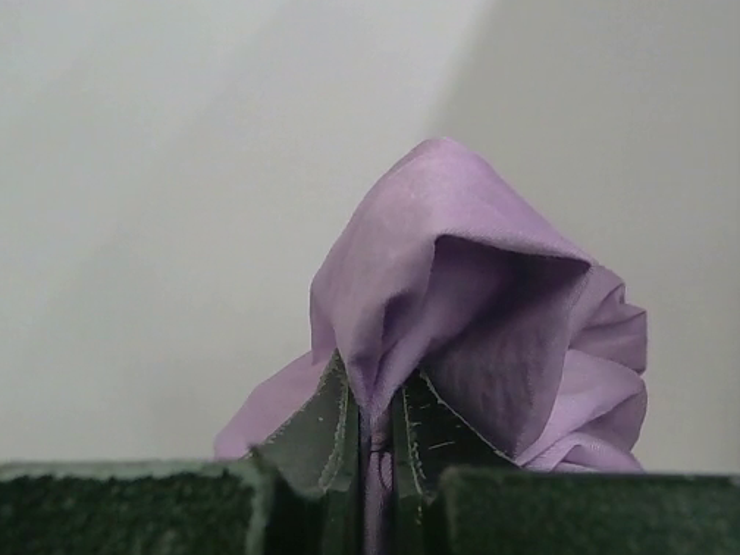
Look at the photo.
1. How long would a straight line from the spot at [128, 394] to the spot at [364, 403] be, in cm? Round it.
53
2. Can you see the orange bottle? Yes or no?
no
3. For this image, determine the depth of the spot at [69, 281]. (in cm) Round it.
53
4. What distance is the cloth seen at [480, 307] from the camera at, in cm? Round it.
14
